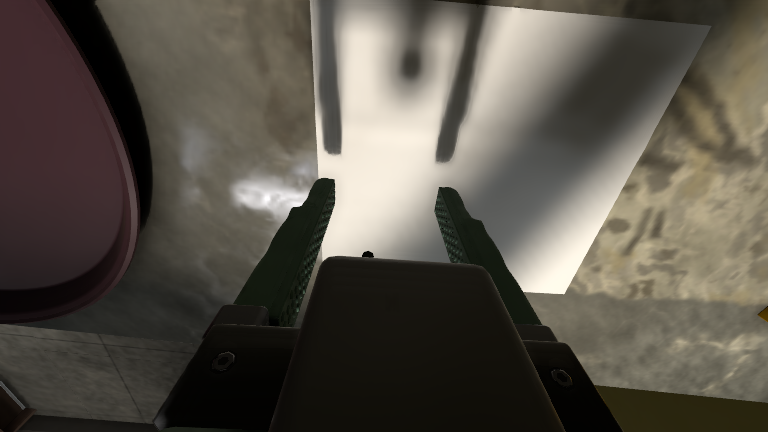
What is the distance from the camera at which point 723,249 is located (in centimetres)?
22.5

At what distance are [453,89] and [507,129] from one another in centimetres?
4.4

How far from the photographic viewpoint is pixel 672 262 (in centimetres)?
23.2

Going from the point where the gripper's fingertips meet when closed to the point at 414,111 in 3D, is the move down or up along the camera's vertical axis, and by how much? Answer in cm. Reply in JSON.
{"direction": "up", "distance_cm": 5.2}

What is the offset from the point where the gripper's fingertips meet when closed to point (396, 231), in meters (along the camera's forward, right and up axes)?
(0.048, 0.008, -0.025)

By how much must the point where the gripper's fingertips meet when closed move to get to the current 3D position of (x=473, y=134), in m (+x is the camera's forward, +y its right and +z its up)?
(0.010, 0.056, 0.040)

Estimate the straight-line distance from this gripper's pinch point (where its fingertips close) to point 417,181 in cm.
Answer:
3.7

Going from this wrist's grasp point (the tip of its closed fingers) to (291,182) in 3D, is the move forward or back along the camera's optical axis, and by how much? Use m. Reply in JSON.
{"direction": "forward", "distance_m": 0.028}

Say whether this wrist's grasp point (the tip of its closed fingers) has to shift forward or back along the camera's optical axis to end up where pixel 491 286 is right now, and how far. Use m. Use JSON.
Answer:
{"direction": "back", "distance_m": 0.121}

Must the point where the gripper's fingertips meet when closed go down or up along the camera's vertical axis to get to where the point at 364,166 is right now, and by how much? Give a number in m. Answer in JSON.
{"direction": "up", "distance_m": 0.021}

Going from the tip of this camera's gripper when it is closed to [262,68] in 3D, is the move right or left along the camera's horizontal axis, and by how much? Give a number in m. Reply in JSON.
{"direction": "left", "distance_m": 0.071}

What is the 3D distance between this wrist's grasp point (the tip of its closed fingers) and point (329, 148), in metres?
0.051

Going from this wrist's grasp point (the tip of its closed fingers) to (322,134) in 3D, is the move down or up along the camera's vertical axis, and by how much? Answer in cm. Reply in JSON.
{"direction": "up", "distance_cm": 4.0}

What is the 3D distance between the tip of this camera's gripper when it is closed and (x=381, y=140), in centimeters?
3.9

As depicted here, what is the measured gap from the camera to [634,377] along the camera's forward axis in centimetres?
31.5

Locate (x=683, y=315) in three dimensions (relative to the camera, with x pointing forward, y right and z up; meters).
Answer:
(0.264, 0.284, -0.094)

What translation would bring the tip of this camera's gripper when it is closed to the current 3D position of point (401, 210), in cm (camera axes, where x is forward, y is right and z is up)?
(3.8, 1.2, -0.8)

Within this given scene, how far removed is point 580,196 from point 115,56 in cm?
30.6

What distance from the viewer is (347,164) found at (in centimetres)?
18.9

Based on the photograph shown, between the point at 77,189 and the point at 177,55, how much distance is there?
126mm
